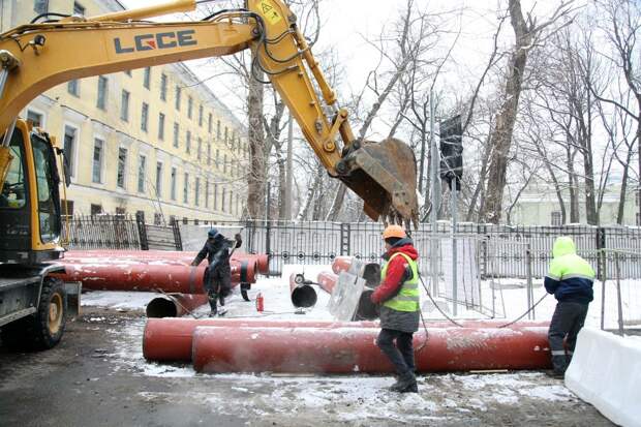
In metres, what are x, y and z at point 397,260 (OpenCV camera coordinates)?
(0.87, 0.52, 5.70)

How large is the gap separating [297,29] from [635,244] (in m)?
17.1

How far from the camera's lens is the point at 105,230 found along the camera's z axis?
64.8 ft

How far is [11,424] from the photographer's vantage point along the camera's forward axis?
15.3 ft

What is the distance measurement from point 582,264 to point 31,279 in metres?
7.21

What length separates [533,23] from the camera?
64.1 feet

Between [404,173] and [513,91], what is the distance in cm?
1510

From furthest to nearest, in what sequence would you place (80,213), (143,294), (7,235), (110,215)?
(80,213), (110,215), (143,294), (7,235)

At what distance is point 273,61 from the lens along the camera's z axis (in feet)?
24.1

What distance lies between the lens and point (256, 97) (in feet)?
73.8

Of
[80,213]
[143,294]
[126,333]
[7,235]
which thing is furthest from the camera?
[80,213]

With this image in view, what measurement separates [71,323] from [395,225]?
22.7 feet

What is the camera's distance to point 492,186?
20.4m

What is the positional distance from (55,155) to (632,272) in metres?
17.2

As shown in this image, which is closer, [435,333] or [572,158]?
[435,333]

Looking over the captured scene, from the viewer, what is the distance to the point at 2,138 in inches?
255

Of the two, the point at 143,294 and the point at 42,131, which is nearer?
the point at 42,131

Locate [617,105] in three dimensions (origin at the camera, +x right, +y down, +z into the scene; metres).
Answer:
(15.97, -5.78, 27.23)

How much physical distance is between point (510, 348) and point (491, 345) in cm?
25

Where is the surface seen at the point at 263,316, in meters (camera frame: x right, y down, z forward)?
(-1.13, 2.03, 9.98)

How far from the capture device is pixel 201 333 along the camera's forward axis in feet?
20.8

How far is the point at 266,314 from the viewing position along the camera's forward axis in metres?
10.3

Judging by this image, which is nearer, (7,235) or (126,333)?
(7,235)
